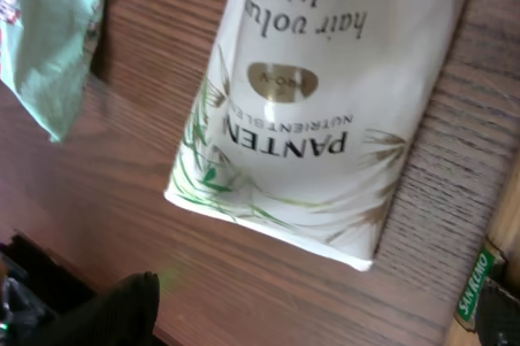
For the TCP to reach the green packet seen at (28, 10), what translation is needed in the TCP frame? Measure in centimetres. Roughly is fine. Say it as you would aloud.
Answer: Left: nine centimetres, up: seven centimetres, forward: five centimetres
